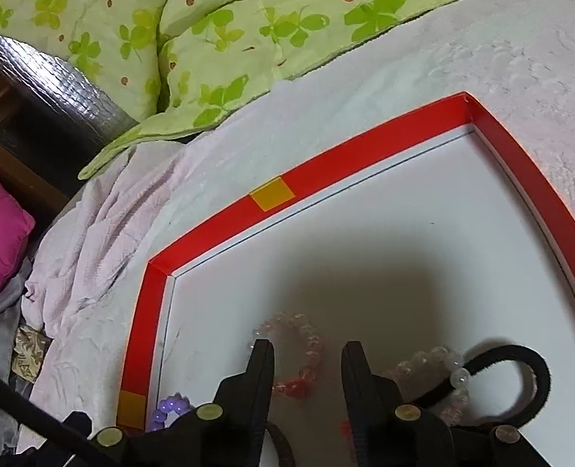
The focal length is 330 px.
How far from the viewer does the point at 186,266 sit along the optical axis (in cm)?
26.4

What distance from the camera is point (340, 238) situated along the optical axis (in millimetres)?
186

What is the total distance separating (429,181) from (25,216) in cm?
78.0

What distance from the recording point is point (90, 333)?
0.37 m

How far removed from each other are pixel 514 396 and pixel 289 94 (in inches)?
14.51

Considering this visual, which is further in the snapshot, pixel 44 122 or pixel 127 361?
pixel 44 122

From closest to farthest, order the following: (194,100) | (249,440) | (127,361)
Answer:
1. (249,440)
2. (127,361)
3. (194,100)

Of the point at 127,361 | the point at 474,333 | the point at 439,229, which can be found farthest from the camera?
the point at 127,361

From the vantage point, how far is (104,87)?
63.1 centimetres

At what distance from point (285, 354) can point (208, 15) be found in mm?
613

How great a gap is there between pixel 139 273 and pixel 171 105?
45.0 cm

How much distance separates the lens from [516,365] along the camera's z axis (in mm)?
97

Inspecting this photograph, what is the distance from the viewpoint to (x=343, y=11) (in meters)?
0.41

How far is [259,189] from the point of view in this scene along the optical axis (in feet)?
0.71

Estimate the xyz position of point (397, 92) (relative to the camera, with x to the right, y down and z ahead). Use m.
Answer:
(0.090, -0.121, 0.252)

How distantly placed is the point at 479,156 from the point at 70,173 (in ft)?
3.26

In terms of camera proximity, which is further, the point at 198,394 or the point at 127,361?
the point at 127,361

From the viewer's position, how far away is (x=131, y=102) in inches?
25.48

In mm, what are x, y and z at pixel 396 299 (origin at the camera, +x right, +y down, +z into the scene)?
(50, 30, 145)

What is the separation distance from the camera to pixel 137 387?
20.4 centimetres

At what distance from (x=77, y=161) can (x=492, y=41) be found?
40.20 inches

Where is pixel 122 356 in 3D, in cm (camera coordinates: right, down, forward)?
(-16.2, 11.5, 27.8)

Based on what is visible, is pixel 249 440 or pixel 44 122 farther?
pixel 44 122
